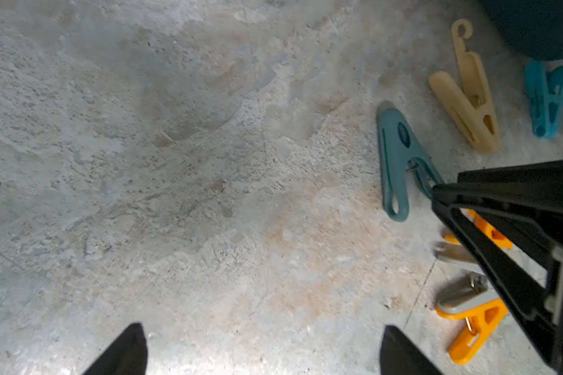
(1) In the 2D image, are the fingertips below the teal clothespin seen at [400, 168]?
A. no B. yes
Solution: B
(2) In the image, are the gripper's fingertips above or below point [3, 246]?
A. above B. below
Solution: B
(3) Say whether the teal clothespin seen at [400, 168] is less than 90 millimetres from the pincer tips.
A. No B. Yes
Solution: A
